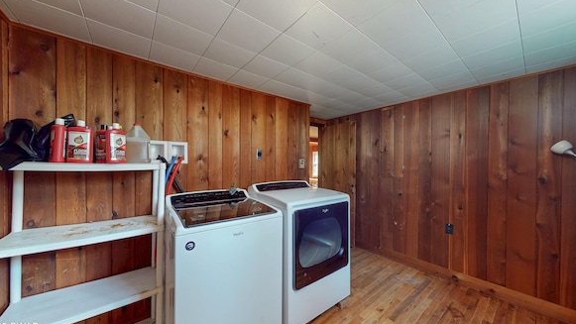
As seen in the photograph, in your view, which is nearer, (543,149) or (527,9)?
(527,9)

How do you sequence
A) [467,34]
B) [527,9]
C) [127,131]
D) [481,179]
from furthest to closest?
[481,179], [127,131], [467,34], [527,9]

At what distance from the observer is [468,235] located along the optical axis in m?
2.13

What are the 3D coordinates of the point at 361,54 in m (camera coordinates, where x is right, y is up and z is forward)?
(0.53, 0.78, 1.51)

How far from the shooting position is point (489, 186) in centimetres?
200

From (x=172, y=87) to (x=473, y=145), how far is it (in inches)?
115

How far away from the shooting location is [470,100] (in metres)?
2.12

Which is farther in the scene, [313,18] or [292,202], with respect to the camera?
[292,202]

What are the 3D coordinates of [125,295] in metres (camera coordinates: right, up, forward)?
(-0.94, -0.78, 1.25)

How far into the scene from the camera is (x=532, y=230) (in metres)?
1.76

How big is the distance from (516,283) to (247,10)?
3037 mm

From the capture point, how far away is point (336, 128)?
3.50m

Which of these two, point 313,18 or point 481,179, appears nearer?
point 313,18

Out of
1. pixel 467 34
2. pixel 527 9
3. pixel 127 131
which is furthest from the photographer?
pixel 127 131

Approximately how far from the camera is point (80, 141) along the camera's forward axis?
110 centimetres

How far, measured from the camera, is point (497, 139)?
1.96m

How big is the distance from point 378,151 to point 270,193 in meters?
1.83

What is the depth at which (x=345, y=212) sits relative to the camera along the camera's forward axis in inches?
72.7

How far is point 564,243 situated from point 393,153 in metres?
1.59

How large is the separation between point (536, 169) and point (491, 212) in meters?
0.51

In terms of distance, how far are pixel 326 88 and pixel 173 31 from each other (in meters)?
1.43

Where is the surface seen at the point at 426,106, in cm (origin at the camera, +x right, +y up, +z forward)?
(164, 65, 245)

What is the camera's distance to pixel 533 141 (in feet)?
5.80
